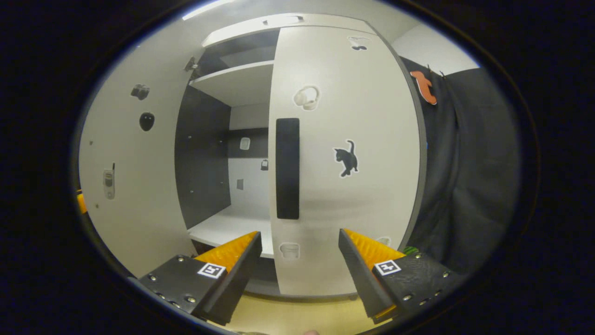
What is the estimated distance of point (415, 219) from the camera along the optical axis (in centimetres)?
19.0

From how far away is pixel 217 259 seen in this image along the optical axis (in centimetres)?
8.0

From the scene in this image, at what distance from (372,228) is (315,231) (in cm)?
9.6

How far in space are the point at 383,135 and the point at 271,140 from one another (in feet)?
0.542

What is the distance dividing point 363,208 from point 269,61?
0.365 metres

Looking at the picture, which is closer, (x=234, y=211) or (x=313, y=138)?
(x=313, y=138)

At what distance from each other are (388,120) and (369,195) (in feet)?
0.439

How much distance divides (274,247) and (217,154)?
1.169 feet

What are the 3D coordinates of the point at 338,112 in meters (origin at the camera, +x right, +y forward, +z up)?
(0.058, 0.192, 0.095)

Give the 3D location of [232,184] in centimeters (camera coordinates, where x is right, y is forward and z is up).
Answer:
(-23.4, 49.4, -5.7)

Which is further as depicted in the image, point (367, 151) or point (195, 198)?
point (195, 198)

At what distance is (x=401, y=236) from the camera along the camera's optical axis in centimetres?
20.0

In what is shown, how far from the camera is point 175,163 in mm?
239

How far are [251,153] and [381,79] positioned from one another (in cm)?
45.2

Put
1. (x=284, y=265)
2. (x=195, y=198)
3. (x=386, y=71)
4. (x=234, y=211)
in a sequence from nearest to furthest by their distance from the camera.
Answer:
(x=386, y=71)
(x=284, y=265)
(x=195, y=198)
(x=234, y=211)

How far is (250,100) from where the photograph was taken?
0.431 metres

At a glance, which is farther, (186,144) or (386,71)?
(186,144)

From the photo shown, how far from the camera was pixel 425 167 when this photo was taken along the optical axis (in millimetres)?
179

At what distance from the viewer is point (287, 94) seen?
195 millimetres

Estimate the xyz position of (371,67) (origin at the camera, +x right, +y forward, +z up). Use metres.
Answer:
(0.128, 0.173, 0.205)

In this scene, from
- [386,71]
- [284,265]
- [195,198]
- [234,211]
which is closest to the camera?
[386,71]

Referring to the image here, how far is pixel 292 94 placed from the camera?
0.639ft

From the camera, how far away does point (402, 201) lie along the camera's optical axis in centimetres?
19.5
